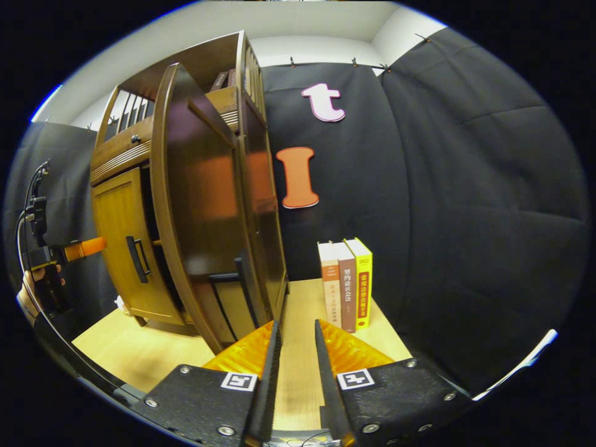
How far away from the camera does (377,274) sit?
98.3cm

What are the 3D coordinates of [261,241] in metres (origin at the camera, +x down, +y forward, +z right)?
(0.048, 0.450, -0.083)

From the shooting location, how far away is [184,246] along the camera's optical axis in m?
0.121

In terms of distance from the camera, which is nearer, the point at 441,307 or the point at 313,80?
the point at 441,307

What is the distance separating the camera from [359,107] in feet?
2.855

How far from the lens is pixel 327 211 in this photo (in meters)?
0.950

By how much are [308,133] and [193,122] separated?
0.861m

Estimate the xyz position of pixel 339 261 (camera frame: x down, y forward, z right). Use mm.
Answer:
(102, 455, 99)

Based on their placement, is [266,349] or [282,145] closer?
[266,349]

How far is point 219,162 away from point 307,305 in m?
0.656

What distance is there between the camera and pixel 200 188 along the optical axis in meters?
0.167

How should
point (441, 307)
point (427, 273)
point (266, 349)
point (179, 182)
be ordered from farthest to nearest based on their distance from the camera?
1. point (427, 273)
2. point (441, 307)
3. point (179, 182)
4. point (266, 349)

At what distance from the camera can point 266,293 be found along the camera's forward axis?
0.429 m

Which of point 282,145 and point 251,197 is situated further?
point 282,145

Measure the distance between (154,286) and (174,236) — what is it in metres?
0.494

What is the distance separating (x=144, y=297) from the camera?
17.26 inches

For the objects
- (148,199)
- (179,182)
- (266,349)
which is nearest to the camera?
(266,349)

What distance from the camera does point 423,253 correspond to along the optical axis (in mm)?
856

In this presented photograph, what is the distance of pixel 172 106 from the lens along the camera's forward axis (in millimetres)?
97

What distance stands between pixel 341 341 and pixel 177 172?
16.9 cm

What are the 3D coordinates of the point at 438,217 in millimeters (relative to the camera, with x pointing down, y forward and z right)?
(-35, 744, 639)

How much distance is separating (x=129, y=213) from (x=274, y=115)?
2.736ft

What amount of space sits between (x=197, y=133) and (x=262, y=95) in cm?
71.2
